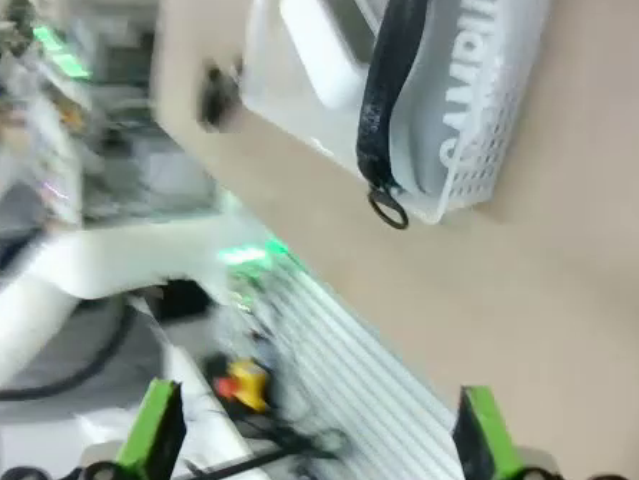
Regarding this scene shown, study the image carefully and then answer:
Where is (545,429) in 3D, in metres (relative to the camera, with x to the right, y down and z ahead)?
(0.187, 0.153, 0.383)

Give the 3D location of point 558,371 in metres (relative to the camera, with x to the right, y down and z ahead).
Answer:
(0.185, 0.100, 0.366)

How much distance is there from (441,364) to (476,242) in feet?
0.429

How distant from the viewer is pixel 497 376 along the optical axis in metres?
0.419

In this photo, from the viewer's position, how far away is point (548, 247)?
0.361m

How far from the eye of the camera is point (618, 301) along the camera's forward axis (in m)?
0.317

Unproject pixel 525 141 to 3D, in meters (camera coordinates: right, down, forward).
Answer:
(0.152, -0.072, 0.361)

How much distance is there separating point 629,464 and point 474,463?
11.80 inches

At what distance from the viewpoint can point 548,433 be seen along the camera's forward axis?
379 millimetres

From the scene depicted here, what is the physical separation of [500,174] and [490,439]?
0.307 meters

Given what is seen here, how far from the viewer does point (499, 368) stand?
41.8 centimetres

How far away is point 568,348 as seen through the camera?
0.357 metres

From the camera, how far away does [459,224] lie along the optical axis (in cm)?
43.0

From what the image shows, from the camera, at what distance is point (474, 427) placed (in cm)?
12.1

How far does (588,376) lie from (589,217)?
11.7cm

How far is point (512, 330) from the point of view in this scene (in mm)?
400
